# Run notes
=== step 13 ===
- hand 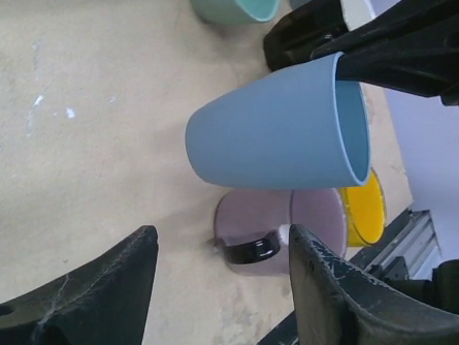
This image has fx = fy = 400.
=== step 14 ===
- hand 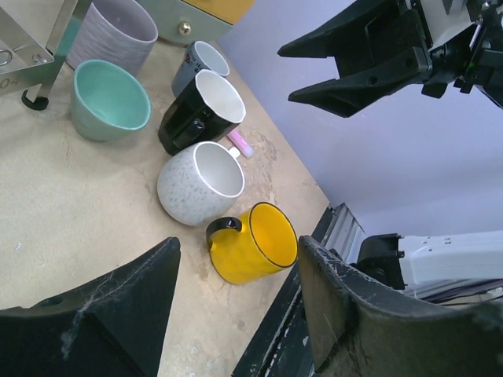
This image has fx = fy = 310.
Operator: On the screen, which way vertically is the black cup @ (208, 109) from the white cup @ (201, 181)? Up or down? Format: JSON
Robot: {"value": "up"}
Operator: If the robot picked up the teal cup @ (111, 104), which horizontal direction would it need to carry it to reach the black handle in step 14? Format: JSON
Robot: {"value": "right"}
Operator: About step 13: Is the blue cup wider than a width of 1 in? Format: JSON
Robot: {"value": true}
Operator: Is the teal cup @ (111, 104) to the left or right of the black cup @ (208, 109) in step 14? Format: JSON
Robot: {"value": "left"}
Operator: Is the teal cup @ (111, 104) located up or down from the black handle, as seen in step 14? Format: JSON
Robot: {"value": "up"}
